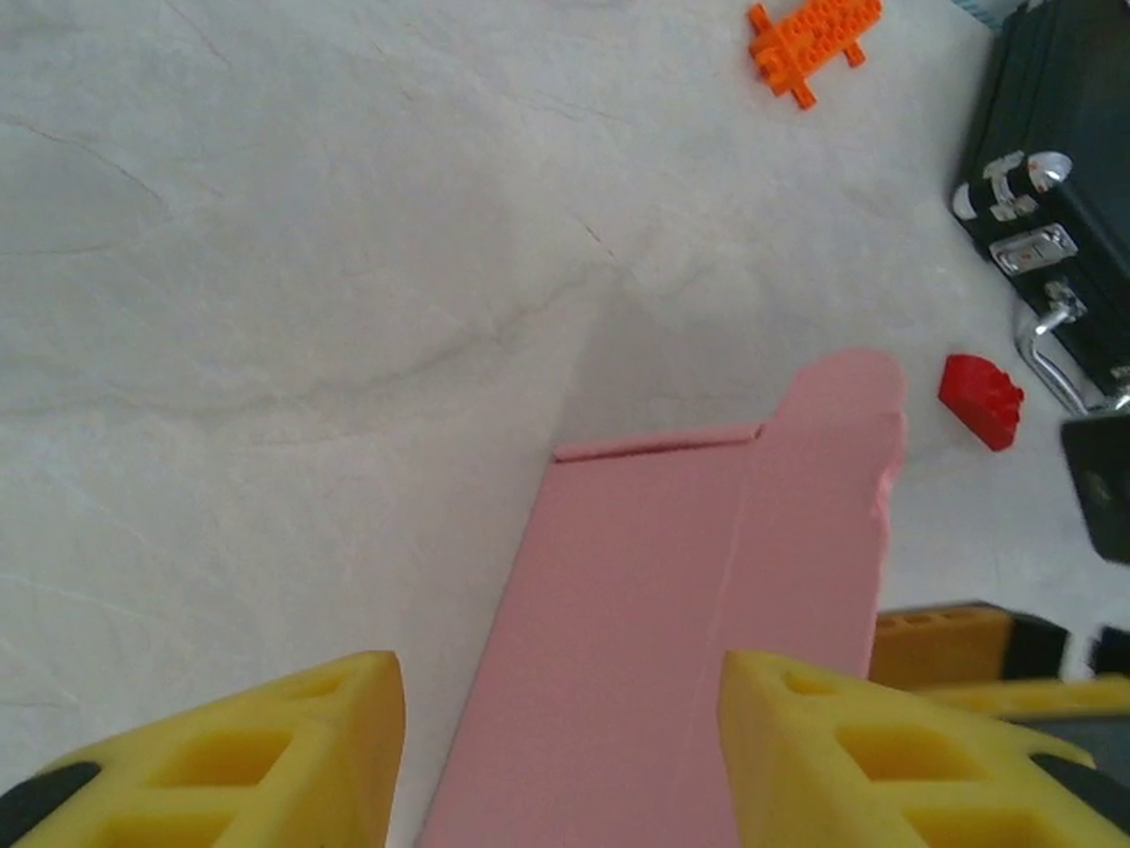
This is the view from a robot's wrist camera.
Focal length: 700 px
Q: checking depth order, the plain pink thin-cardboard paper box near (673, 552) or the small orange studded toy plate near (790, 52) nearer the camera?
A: plain pink thin-cardboard paper box
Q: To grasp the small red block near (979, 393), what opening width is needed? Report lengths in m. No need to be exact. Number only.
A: 0.04
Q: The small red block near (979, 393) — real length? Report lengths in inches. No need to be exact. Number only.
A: 2
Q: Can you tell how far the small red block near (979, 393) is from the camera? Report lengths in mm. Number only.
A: 401
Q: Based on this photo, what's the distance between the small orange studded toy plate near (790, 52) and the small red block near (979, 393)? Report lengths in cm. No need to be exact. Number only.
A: 22
